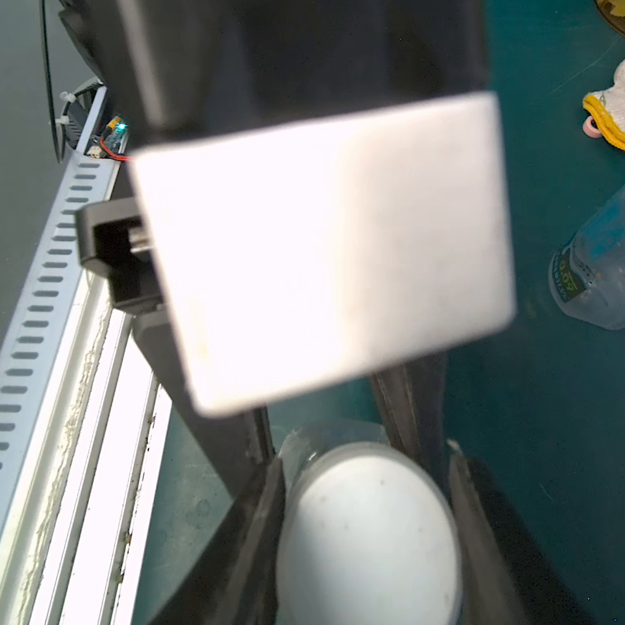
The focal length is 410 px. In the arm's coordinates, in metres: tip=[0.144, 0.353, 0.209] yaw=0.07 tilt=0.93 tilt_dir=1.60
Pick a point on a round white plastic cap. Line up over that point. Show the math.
Round white plastic cap: pixel (367, 548)
Spot straight below the gripper: (356, 487)
Offset right in the image ≈ 0.002 m
Offset up in the image ≈ -0.010 m
Image right, in the arm's axes = (cos(yaw), sin(yaw)) = (cos(0.07), sin(0.07)) = (0.998, 0.070)
Image up, in the arm's axes = (-sin(yaw), cos(yaw)) = (-0.070, 0.998)
Move = offset right × image right + offset up × image up = 0.002 × (0.998, 0.070) + (-0.010) × (-0.070, 0.998) = (0.003, -0.010) m
Target = tip + move = (0.144, 0.353) + (0.003, -0.010) = (0.147, 0.343) m
Distance to move = √(0.003² + (-0.010)²) = 0.010 m
Lined up before the move (within 0.02 m)? 0.010 < 0.02, so yes
